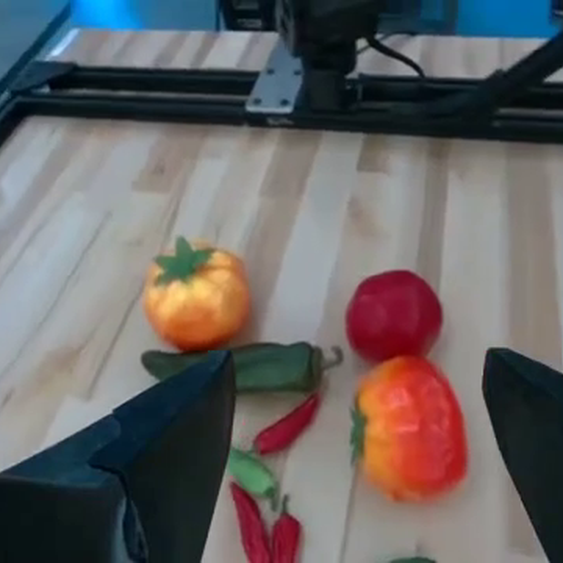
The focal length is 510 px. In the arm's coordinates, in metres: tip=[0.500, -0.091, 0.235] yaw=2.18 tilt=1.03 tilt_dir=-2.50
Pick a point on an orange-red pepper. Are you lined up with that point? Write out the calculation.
Orange-red pepper: pixel (410, 426)
Going straight down, the gripper lands: below the picture
Gap right in the picture ≈ 0.031 m
Gap up in the picture ≈ 0.058 m
Picture right, in the arm's axes = (cos(yaw), sin(yaw)) = (cos(2.18), sin(2.18)) = (-0.572, 0.820)
Picture up, in the arm's axes = (-sin(yaw), cos(yaw)) = (-0.820, -0.572)
Move = gap right × picture right + gap up × picture up = 0.031 × (-0.572, 0.820) + 0.058 × (-0.820, -0.572) = (-0.065, -0.008) m
New position = tip + move = (0.500, -0.091) + (-0.065, -0.008) = (0.435, -0.099) m
Distance to move = √((-0.065)² + (-0.008)²) = 0.065 m
Lined up (within 0.02 m)? 0.065 ≥ 0.02, so no
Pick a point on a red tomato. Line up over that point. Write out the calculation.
Red tomato: pixel (394, 315)
Going straight down, the gripper lands: below the picture
Gap right in the picture ≈ 0.031 m
Gap up in the picture ≈ 0.139 m
Picture right, in the arm's axes = (cos(yaw), sin(yaw)) = (cos(2.18), sin(2.18)) = (-0.572, 0.820)
Picture up, in the arm's axes = (-sin(yaw), cos(yaw)) = (-0.820, -0.572)
Move = gap right × picture right + gap up × picture up = 0.031 × (-0.572, 0.820) + 0.139 × (-0.820, -0.572) = (-0.132, -0.054) m
New position = tip + move = (0.500, -0.091) + (-0.132, -0.054) = (0.368, -0.145) m
Distance to move = √((-0.132)² + (-0.054)²) = 0.143 m
Already lined up (within 0.02 m)? 0.143 ≥ 0.02, so no
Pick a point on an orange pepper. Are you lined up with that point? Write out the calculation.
Orange pepper: pixel (196, 294)
Going straight down, the gripper lands: below the picture
Gap right in the picture ≈ -0.101 m
Gap up in the picture ≈ 0.159 m
Picture right, in the arm's axes = (cos(yaw), sin(yaw)) = (cos(2.18), sin(2.18)) = (-0.572, 0.820)
Picture up, in the arm's axes = (-sin(yaw), cos(yaw)) = (-0.820, -0.572)
Move = gap right × picture right + gap up × picture up = -0.101 × (-0.572, 0.820) + 0.159 × (-0.820, -0.572) = (-0.073, -0.174) m
New position = tip + move = (0.500, -0.091) + (-0.073, -0.174) = (0.427, -0.265) m
Distance to move = √((-0.073)² + (-0.174)²) = 0.189 m
Lined up (within 0.02 m)? 0.189 ≥ 0.02, so no
